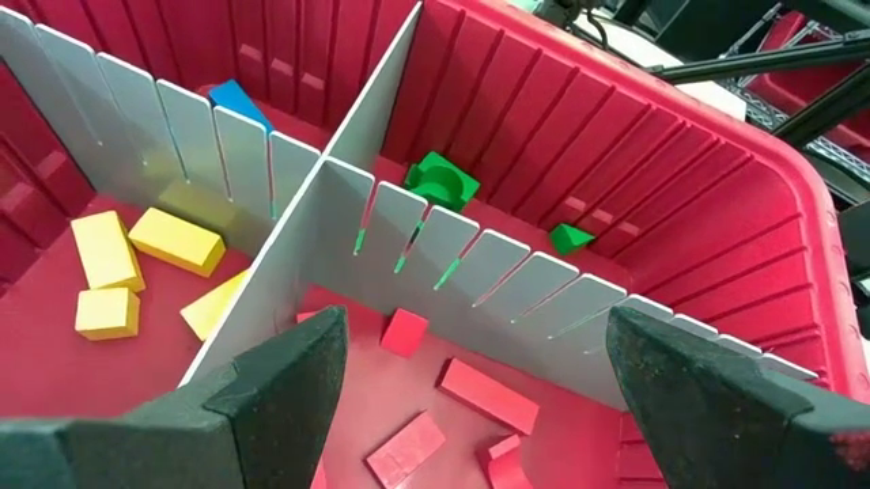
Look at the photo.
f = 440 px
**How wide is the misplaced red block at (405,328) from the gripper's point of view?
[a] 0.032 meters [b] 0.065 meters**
a

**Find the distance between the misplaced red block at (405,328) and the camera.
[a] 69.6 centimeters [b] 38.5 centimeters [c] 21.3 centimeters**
b

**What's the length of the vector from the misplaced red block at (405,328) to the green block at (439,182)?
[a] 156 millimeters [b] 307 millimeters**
a

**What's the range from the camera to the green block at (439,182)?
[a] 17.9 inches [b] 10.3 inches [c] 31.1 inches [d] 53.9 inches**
a

